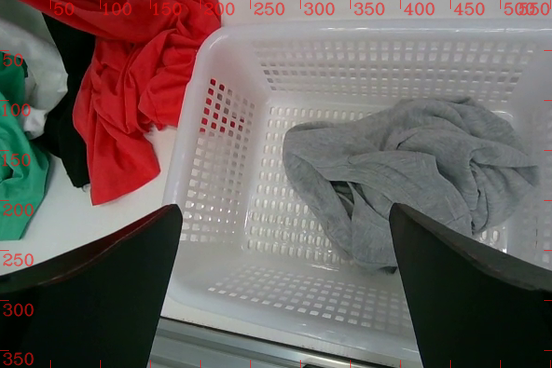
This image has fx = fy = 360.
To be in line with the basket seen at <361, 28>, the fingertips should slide 6.6 centimetres to the right.
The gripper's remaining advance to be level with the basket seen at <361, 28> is 21.7 centimetres.
